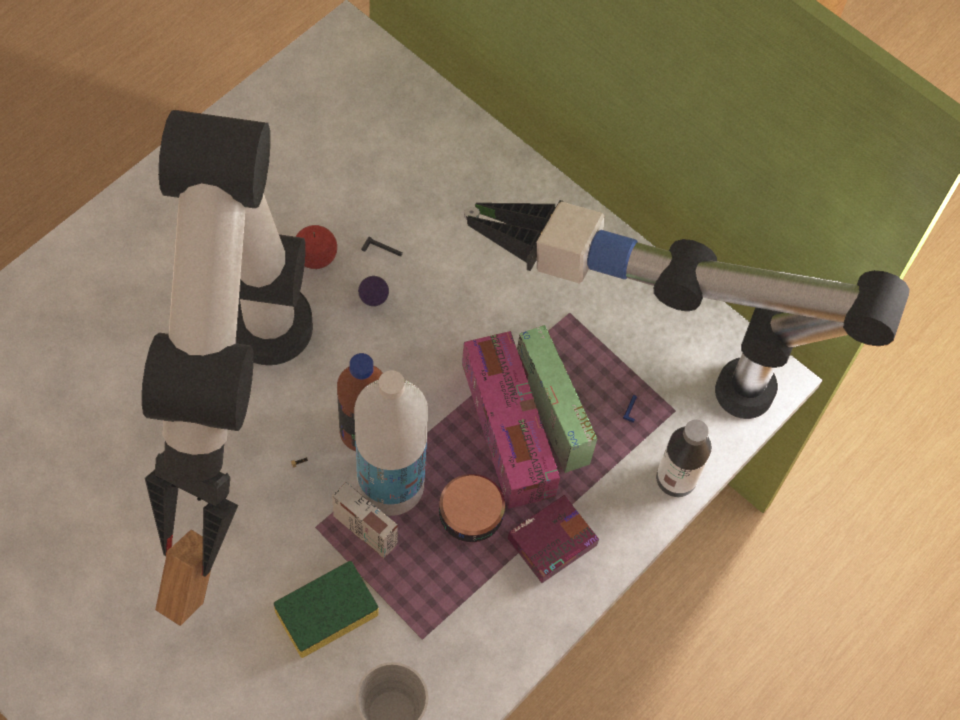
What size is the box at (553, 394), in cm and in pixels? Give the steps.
True size ~ 19.3 cm
Edge pixels: (525, 331), (585, 465)
Apparent size = sqrt((585 - 525)**2 + (465 - 331)**2) = 147 px
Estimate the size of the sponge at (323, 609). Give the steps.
True size ~ 11.4 cm
Edge pixels: (286, 631), (366, 586)
Apparent size = sqrt((366 - 286)**2 + (631 - 586)**2) = 92 px
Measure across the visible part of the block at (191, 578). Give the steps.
True size ~ 5.4 cm
Edge pixels: (163, 572), (207, 582)
Apparent size = sqrt((207 - 163)**2 + (582 - 572)**2) = 45 px
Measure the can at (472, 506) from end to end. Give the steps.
True size ~ 8.9 cm
Edge pixels: (472, 474), (472, 541)
Apparent size = 541 - 474 = 67 px
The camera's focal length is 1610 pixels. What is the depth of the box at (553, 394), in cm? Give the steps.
Distance = focal length * true size / apparent size = 1610 * 19.3 / 147 = 211.4 cm
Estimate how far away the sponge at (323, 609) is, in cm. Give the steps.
Distance = focal length * true size / apparent size = 1610 * 11.4 / 92 = 199.5 cm
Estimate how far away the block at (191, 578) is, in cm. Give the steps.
Distance = focal length * true size / apparent size = 1610 * 5.4 / 45 = 193.2 cm
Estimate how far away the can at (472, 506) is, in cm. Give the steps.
Distance = focal length * true size / apparent size = 1610 * 8.9 / 67 = 213.9 cm
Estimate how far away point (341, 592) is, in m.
2.029
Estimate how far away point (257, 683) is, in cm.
200.7
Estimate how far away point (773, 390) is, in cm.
218.8
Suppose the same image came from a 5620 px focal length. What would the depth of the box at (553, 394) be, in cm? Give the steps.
Distance = focal length * true size / apparent size = 5620 * 19.3 / 147 = 737.9 cm
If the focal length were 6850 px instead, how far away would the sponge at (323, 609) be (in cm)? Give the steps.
Distance = focal length * true size / apparent size = 6850 * 11.4 / 92 = 848.8 cm
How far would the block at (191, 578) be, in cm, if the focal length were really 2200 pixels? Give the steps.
Distance = focal length * true size / apparent size = 2200 * 5.4 / 45 = 264.0 cm
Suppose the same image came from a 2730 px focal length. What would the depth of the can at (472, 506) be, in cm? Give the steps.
Distance = focal length * true size / apparent size = 2730 * 8.9 / 67 = 362.6 cm
